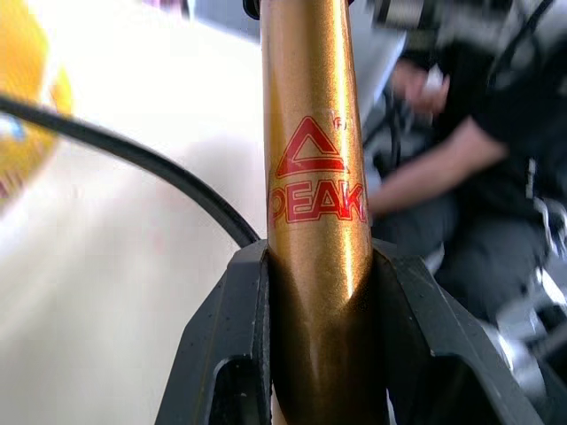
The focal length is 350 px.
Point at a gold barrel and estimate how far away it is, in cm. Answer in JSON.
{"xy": [328, 384], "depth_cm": 6.8}
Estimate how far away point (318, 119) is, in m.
0.08
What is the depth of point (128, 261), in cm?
18.9
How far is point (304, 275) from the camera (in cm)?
7.4
